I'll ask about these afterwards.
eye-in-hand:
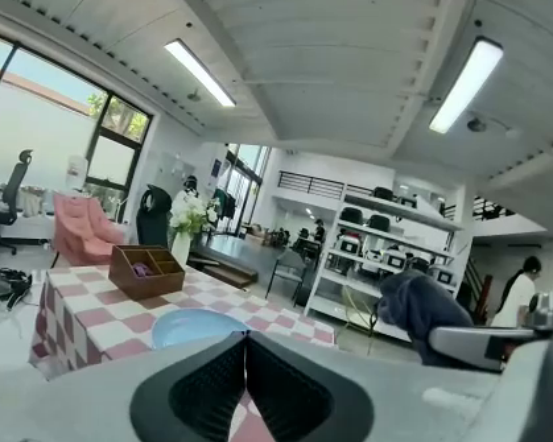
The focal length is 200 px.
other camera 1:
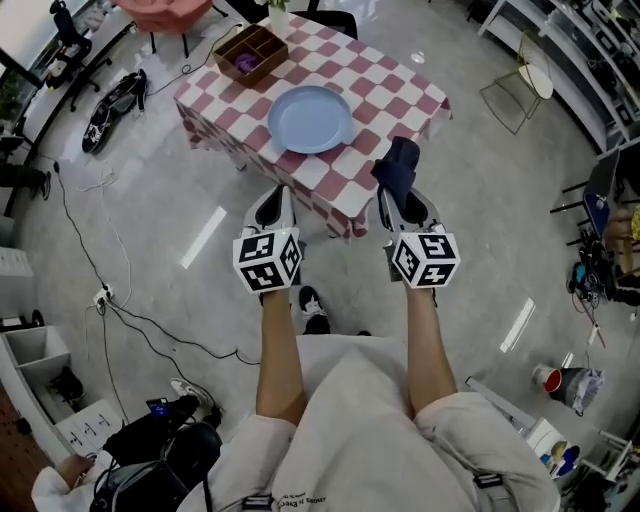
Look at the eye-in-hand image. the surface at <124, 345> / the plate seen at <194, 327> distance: 0.17 m
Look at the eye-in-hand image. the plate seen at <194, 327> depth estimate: 0.42 m
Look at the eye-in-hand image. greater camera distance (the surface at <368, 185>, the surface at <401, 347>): the surface at <368, 185>
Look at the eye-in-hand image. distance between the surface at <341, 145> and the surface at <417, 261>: 2.20 m
